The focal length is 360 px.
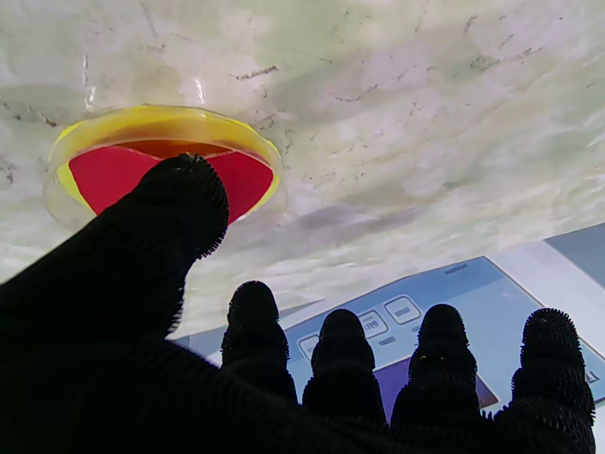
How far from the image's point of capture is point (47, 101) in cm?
11.9

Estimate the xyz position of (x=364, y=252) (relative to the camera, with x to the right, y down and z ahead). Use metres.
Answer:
(0.048, 0.019, 0.274)

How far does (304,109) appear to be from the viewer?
0.447ft

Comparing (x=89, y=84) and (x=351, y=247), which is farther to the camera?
(x=351, y=247)

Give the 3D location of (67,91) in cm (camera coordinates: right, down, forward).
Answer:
(-7.0, -4.1, 11.7)

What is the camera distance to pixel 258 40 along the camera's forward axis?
0.358ft

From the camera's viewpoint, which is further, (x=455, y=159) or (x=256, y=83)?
(x=455, y=159)

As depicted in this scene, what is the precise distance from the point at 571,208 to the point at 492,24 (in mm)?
222

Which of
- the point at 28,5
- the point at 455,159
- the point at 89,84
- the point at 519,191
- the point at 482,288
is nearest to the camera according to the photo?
the point at 28,5

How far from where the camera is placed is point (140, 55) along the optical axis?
0.109 metres

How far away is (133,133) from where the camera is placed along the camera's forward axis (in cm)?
13.0

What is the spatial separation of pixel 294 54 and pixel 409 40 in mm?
38

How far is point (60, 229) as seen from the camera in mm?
182

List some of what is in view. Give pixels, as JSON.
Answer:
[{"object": "clear round culture dish", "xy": [113, 173]}]

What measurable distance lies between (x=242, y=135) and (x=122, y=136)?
0.040 meters

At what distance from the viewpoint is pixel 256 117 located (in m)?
0.137

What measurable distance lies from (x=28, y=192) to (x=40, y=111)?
4.8 centimetres

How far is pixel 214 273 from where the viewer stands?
25.9 centimetres
